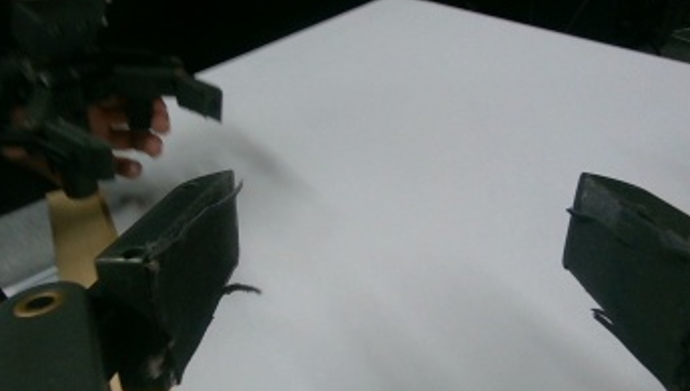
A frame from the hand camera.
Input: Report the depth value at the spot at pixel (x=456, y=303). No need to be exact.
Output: 26 centimeters.
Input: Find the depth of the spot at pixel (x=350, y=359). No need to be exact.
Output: 24 centimeters.
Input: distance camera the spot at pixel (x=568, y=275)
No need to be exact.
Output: 25 centimeters.
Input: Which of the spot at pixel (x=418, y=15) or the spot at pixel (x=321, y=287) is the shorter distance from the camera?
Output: The spot at pixel (x=321, y=287).
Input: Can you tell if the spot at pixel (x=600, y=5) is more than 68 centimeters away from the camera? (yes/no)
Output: Yes.
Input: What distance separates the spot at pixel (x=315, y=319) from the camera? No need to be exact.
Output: 27 centimeters.
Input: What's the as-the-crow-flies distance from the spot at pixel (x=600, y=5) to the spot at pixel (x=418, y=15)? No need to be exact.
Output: 113 centimeters.
